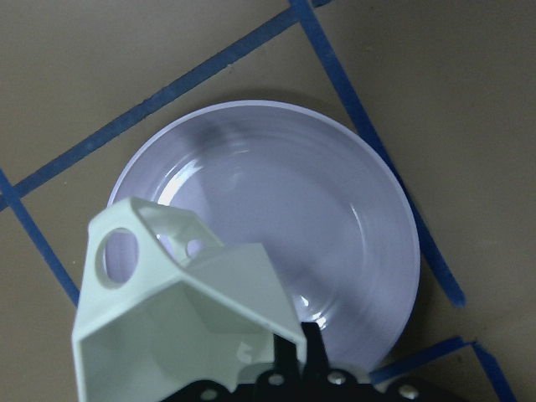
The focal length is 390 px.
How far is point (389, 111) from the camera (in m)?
0.239
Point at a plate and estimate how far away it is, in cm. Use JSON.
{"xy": [335, 210], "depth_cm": 24.9}
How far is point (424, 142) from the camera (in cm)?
24.0
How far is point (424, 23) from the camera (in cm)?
22.8
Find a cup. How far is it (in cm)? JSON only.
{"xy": [180, 323], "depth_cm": 20.4}
